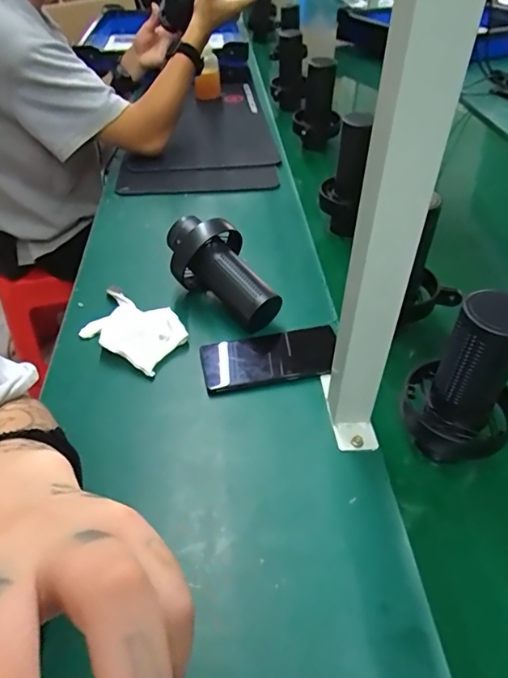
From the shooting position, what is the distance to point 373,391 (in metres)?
0.48

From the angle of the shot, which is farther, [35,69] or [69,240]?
[69,240]

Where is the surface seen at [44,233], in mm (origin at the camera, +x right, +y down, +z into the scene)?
(-443, -224, 1021)

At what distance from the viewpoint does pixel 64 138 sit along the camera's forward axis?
2.702 ft

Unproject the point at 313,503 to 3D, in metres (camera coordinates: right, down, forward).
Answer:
(0.054, 0.149, 0.436)

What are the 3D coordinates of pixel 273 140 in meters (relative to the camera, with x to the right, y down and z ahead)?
(0.040, -0.396, 0.962)

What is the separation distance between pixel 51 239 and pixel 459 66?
0.94m

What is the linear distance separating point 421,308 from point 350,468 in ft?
0.74

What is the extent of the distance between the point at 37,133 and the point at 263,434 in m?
0.67

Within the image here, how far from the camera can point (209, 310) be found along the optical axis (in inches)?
25.02

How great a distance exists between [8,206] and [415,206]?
891 millimetres

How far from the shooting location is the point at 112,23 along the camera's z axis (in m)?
1.49

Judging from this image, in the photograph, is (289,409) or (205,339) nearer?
(289,409)

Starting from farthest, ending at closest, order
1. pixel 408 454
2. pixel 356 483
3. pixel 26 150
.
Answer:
pixel 26 150 > pixel 408 454 > pixel 356 483

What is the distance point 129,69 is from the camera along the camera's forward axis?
1.01m

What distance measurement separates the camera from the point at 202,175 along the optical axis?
2.846ft

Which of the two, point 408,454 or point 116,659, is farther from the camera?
point 408,454

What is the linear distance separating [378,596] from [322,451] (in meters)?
0.14

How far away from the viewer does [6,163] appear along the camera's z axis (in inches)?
35.75

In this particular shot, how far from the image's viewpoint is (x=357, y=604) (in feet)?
1.20

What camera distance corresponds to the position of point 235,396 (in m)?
0.52

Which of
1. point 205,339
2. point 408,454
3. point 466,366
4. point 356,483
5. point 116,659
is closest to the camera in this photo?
point 116,659

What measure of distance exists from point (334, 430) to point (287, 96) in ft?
2.88
